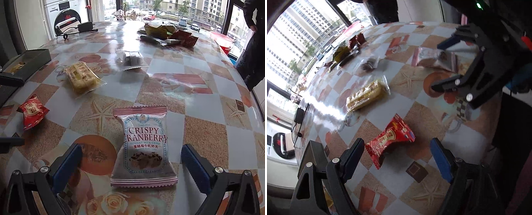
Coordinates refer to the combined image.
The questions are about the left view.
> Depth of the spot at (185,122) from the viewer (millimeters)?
About 133 millimeters from the camera.
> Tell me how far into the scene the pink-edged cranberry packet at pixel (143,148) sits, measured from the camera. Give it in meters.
It's 0.093 meters away.
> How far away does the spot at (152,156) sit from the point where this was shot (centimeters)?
Close to 9.1 centimeters.
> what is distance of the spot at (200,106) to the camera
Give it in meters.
Around 0.148 meters.
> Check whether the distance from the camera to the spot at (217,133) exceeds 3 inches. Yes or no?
Yes
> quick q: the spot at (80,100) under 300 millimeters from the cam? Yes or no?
Yes
